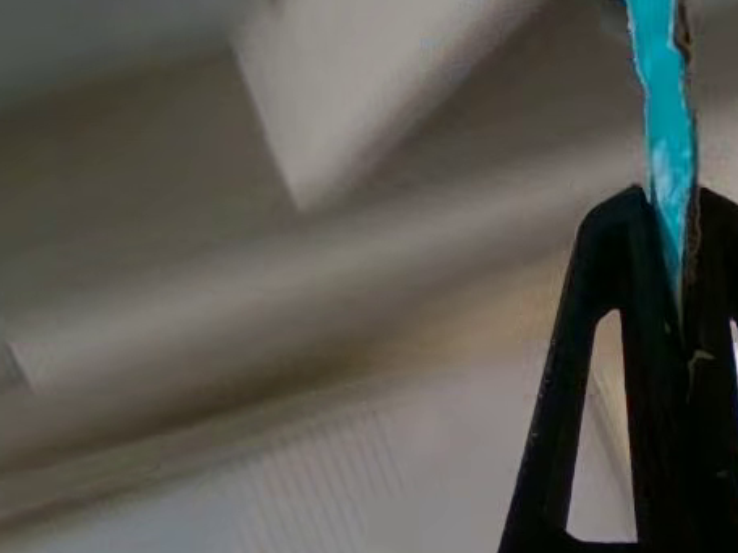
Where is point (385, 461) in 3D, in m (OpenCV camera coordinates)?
(0.019, 0.169, 0.981)

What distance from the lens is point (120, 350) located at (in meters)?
0.855

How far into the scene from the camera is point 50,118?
0.430m

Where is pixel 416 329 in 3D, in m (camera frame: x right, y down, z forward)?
(0.044, 0.045, 0.916)

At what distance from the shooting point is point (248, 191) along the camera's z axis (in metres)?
0.448

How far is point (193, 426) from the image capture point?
926 millimetres

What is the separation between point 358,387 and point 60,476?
25.3 cm

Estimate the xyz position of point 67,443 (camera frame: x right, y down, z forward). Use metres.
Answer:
(-0.215, 0.122, 0.832)

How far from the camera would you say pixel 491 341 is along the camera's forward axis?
1018mm

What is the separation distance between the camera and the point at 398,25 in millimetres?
287

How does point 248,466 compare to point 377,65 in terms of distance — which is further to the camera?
point 248,466

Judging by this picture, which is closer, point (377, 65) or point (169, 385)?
point (377, 65)

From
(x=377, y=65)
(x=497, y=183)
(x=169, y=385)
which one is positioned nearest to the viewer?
(x=377, y=65)

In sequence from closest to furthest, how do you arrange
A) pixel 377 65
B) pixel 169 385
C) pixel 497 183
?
pixel 377 65
pixel 497 183
pixel 169 385

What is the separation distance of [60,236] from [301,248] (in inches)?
3.69

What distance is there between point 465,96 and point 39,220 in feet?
0.607

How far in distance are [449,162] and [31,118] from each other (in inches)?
6.63

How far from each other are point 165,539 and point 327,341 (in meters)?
0.216

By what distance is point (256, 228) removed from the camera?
45.0cm

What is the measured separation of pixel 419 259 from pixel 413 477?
21.4cm

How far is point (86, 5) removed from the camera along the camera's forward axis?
31.6 cm

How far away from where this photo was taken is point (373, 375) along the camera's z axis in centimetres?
98.5

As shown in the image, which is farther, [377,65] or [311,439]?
[311,439]
